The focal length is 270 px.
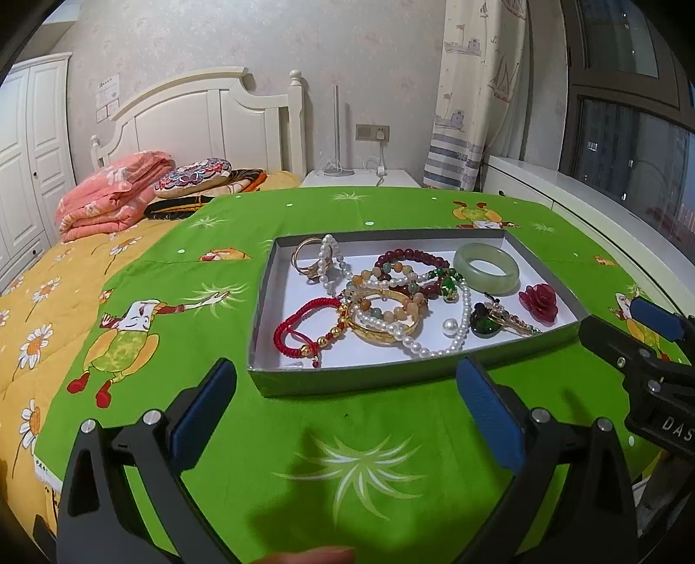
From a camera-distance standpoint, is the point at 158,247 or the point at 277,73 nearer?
the point at 158,247

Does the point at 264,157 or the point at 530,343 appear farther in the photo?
the point at 264,157

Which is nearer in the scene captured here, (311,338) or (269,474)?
(269,474)

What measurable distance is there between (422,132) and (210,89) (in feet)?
3.79

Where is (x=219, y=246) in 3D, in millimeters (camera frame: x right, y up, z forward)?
(-172, 54, 333)

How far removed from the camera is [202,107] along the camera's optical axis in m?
1.04

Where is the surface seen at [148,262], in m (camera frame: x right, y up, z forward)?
(-0.277, 0.033, 0.299)

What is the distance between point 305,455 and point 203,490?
0.07 meters

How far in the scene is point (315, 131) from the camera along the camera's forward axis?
1215 mm

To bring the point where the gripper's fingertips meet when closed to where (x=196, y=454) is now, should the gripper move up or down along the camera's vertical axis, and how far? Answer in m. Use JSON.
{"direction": "down", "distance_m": 0.022}

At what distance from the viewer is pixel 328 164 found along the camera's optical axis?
1317 mm

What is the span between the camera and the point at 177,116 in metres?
1.05

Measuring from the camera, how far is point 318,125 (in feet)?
3.91

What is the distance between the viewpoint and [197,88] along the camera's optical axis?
968 mm

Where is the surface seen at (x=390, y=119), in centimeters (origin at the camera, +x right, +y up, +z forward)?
(22.5, 85.1, 117.4)

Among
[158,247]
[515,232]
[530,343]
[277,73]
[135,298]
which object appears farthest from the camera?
[277,73]

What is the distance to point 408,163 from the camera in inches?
51.68

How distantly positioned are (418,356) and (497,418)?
114mm

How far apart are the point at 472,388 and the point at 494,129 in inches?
38.93

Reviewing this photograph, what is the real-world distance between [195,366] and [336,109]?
4.349 feet

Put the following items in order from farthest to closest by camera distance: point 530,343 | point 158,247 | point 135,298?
point 158,247 → point 135,298 → point 530,343

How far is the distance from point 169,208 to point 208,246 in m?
0.83

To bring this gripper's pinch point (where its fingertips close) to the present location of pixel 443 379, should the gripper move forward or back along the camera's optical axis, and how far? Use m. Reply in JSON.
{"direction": "forward", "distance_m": 0.042}

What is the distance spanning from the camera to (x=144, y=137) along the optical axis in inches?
42.70

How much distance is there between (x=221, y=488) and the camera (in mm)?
111

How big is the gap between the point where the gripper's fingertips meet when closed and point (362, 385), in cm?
4.4

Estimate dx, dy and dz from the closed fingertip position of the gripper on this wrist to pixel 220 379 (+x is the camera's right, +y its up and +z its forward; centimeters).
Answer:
(-5.1, -0.3, -3.5)
